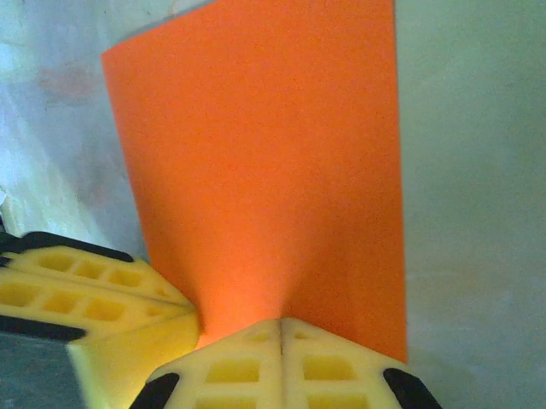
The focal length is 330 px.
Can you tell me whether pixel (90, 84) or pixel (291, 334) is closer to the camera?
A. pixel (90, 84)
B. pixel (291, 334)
B. pixel (291, 334)
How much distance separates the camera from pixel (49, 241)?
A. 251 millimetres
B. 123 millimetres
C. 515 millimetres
B. 123 millimetres
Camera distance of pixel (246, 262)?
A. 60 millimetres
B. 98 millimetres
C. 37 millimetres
B. 98 millimetres
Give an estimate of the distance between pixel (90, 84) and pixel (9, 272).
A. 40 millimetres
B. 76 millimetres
B. 76 millimetres
